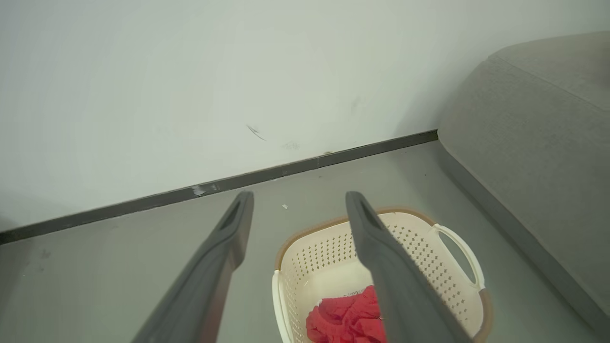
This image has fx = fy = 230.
Calculate the distance from the spot at column 343, row 319 to the perforated basket at column 419, row 238.
7.7 inches.
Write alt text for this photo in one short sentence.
Two gripper fingers reach over a laundry basket with red cloth in it, on a grey floor by a white wall.
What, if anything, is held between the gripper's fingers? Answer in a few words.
Nothing
Where along the depth axis is the perforated basket at column 419, row 238, counting from the camera?
16.7 inches.
Estimate the distance between the camera and the spot at column 343, row 319.
14.1 inches.
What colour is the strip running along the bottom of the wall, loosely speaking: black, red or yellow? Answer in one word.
Black
